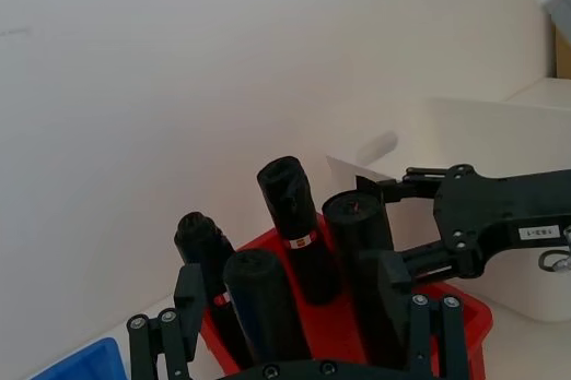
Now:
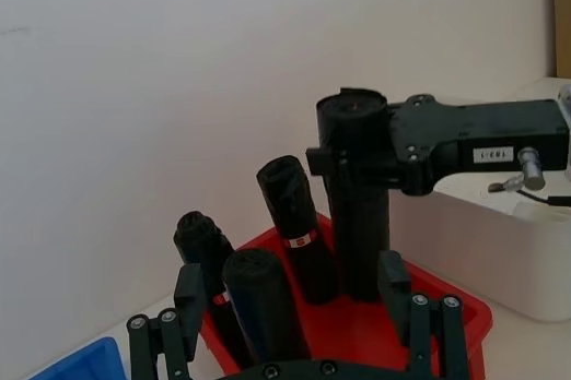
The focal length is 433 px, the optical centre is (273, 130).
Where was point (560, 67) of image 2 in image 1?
[559, 63]
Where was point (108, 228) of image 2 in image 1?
[109, 229]
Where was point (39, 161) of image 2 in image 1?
[40, 161]
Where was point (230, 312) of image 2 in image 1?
[230, 313]
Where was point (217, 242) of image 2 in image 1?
[217, 243]
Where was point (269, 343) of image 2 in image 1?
[270, 343]
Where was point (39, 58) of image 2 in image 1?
[40, 59]
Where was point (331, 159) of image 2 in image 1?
moved
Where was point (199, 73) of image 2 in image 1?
[200, 74]
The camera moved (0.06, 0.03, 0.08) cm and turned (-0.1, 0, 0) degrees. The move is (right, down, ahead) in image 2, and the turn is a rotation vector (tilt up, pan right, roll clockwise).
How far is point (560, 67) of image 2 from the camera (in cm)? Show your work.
In image 1: (559, 63)
Lens distortion: small
Without the rotation = (559, 63) rotated by (0.1, 0, 0) degrees = (559, 62)
Shift in y = 62 - 67 = -5 px, too small to triangulate
Depth by eye ~ 80.4 cm
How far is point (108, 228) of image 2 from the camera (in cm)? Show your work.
In image 1: (109, 229)
Lens distortion: small
Without the rotation = (109, 229) rotated by (0.1, 0, 0) degrees = (109, 228)
Shift in x = 109 - 108 = 1 px, too small to triangulate
Depth by eye ~ 48.9 cm
